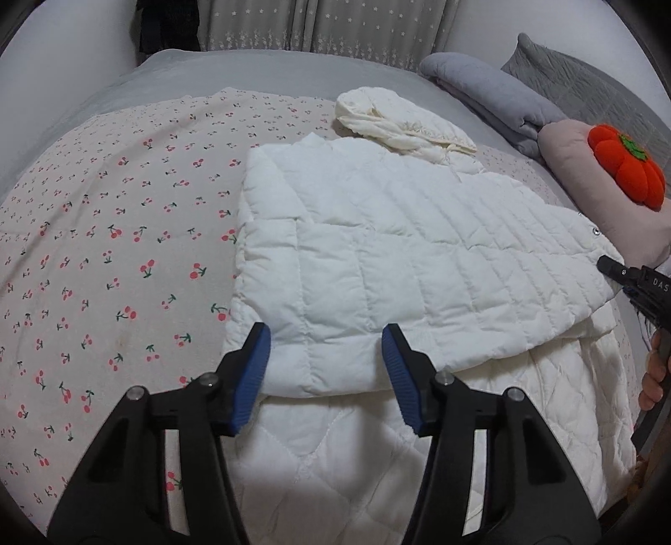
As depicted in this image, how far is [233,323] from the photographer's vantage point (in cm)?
12.8

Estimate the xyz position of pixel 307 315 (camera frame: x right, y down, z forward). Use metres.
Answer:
(-0.009, 0.024, 0.131)

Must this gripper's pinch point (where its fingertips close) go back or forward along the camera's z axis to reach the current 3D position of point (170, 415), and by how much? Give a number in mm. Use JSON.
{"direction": "back", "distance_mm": 69}

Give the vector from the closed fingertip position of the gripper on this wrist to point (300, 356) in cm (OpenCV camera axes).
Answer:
(-1.2, 1.0, -0.6)

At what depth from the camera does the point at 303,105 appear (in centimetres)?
40.0

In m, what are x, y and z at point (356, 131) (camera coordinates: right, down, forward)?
(0.042, -0.184, 0.310)

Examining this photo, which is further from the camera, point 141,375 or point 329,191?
point 329,191

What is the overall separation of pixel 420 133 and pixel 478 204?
7.38 inches

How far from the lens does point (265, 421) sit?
11.4 cm

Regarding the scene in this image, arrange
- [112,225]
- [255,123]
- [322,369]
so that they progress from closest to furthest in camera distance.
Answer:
[322,369], [112,225], [255,123]

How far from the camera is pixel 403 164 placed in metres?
0.26

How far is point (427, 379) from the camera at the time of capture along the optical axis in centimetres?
8.0

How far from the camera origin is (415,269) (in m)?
0.16

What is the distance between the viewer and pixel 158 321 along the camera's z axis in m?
0.15

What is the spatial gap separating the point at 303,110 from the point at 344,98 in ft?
0.28

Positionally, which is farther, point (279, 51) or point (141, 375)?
point (279, 51)

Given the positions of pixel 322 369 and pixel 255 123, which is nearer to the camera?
pixel 322 369

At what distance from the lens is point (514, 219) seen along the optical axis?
22.6 centimetres

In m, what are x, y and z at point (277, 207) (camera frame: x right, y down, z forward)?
(-0.032, -0.041, 0.170)

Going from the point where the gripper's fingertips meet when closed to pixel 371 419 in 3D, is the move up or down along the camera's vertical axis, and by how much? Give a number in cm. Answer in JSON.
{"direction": "down", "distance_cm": 4.7}

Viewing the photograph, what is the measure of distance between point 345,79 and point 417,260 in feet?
2.28

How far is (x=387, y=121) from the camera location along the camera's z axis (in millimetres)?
305

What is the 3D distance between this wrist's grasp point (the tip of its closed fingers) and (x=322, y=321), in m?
0.008

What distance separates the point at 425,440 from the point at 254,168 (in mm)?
234

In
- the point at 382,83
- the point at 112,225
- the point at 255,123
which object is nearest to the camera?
the point at 112,225

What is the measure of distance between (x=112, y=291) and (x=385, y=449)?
0.711 ft

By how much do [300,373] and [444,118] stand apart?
710 mm
